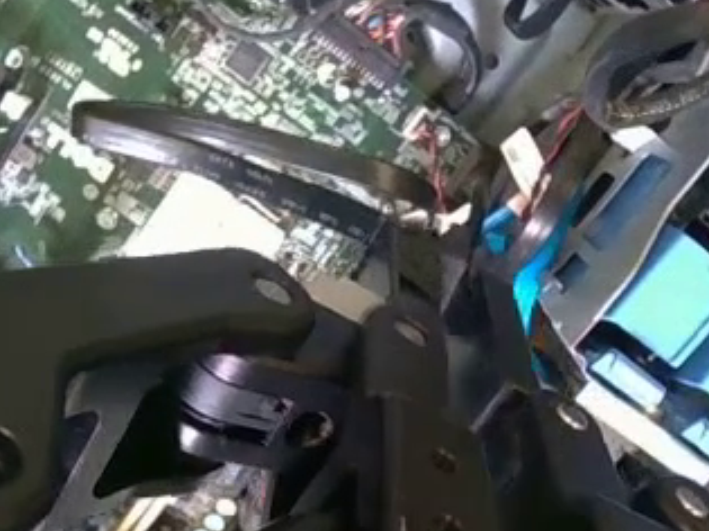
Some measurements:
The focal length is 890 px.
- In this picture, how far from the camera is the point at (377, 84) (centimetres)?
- approx. 32.3 cm
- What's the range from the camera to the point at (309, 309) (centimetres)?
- approx. 11.1 cm
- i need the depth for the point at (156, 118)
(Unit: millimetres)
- approx. 184 mm
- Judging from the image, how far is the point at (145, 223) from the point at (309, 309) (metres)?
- approx. 0.230 m
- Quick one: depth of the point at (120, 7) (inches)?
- approx. 12.5 in
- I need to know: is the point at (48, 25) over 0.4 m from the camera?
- no
